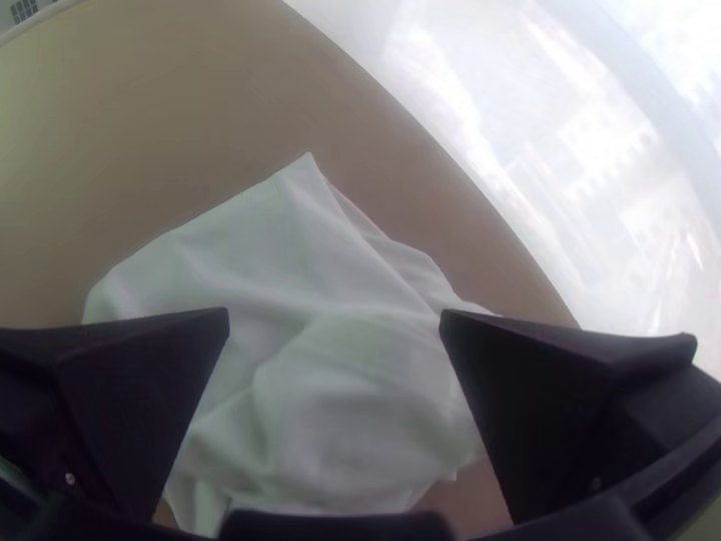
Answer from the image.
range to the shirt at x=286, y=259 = 0.214 metres
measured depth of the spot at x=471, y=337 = 0.089 metres
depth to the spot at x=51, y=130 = 0.236 metres
